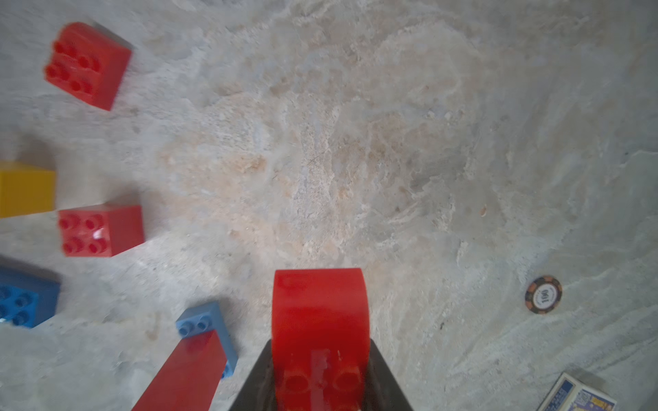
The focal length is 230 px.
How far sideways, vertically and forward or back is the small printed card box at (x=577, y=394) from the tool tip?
Right by 289 millimetres; down by 194 millimetres; forward by 88 millimetres.
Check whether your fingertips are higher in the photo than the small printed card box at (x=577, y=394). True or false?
True.
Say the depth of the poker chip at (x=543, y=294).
252 millimetres.
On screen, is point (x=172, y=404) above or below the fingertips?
Below.
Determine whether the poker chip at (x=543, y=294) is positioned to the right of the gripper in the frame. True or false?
True.
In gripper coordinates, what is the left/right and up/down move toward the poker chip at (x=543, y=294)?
Right by 244 millimetres; down by 96 millimetres.
